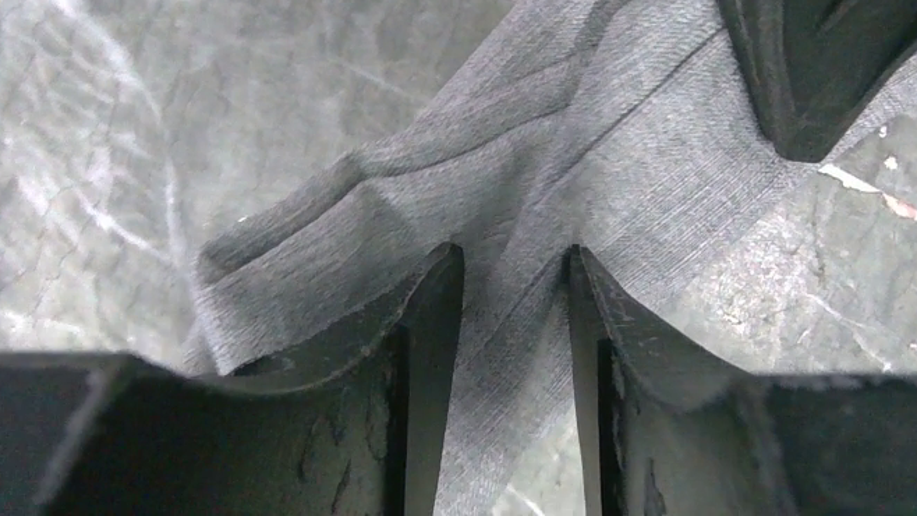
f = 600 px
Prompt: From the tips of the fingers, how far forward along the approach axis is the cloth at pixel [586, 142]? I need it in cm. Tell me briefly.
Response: Roughly 2 centimetres ahead of the tips.

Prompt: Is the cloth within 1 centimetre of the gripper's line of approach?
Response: Nope.

